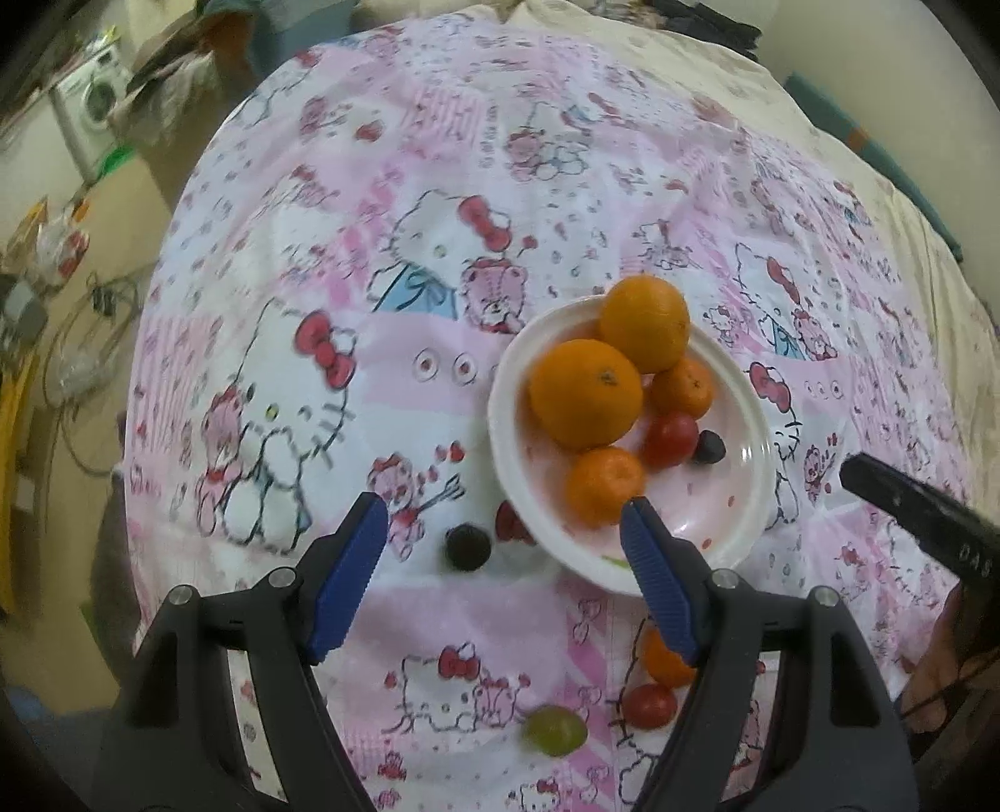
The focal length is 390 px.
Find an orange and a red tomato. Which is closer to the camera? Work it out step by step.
Orange: pixel (585, 390), depth ≈ 19.2 cm
Red tomato: pixel (672, 438), depth ≈ 21.6 cm
Comparison: 19.2 < 21.6
Answer: orange
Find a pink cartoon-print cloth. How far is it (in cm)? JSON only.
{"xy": [422, 184], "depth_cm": 28.5}
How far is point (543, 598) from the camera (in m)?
0.186
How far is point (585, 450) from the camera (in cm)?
20.9
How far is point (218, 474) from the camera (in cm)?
16.4
